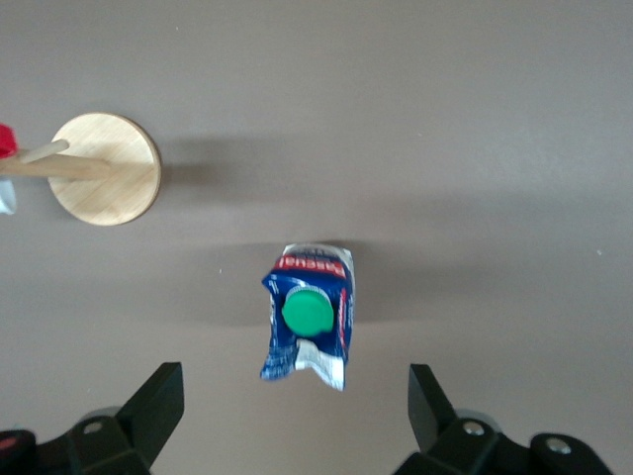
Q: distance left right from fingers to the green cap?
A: right by 0.1 inches
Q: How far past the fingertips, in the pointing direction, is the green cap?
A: approx. 3.8 inches
